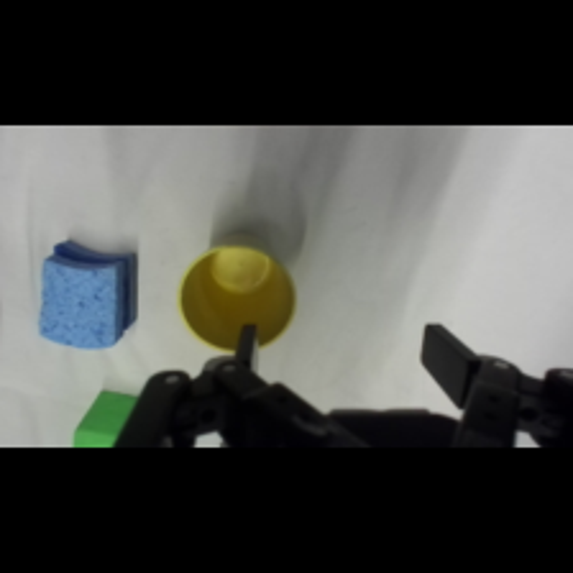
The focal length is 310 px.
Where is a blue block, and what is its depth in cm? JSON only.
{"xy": [88, 295], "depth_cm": 23.5}
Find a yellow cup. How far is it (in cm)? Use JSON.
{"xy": [239, 300], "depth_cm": 27.5}
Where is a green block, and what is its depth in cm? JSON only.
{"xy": [106, 420], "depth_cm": 28.6}
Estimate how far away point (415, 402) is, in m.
0.350
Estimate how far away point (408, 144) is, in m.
0.253
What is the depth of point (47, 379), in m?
0.303
